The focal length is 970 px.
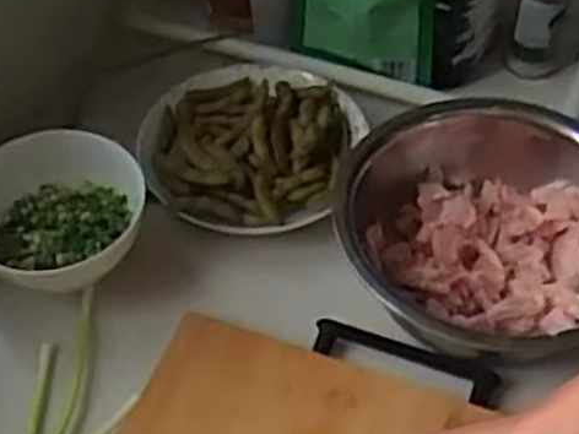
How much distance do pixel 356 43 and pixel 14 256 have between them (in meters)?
0.34

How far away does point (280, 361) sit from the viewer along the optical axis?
0.65 meters

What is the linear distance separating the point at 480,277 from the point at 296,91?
224 mm

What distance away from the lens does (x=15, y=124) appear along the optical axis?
0.89 meters

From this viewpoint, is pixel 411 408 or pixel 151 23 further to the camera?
pixel 151 23

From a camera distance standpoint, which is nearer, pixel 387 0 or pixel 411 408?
pixel 411 408

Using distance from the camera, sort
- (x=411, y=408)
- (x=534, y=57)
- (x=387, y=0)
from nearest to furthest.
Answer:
(x=411, y=408)
(x=387, y=0)
(x=534, y=57)

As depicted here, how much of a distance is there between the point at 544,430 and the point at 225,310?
306mm

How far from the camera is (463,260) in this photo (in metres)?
0.71

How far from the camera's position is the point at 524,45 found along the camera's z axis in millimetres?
846

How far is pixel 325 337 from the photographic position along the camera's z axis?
67.0 cm

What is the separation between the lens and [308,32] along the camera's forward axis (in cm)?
84.6

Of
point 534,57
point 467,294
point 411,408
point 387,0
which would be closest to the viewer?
point 411,408

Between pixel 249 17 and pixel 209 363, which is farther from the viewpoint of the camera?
pixel 249 17

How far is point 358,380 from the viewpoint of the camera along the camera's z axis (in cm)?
64.0

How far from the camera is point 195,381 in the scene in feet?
2.07

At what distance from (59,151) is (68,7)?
212mm

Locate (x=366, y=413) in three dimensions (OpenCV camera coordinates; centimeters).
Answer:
(4.9, 12.6, 62.4)

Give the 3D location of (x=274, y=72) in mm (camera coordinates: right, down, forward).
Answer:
(-13, -121, 821)

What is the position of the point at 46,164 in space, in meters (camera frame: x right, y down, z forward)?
(-0.178, -0.038, 0.708)

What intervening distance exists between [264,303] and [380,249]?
0.310 ft

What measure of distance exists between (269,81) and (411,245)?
0.640 ft

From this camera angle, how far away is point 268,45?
874 millimetres
